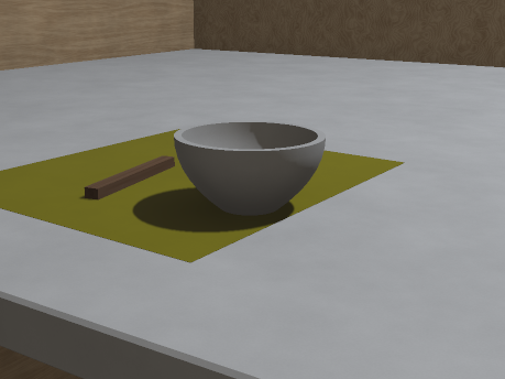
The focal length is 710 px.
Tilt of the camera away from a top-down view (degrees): 74
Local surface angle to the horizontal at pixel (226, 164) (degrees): 79
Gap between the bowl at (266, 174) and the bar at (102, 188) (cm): 5.8
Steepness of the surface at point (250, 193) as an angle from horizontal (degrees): 55
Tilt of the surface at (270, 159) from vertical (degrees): 6
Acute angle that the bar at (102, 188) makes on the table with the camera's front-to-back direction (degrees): 23
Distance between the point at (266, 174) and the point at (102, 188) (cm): 12.8
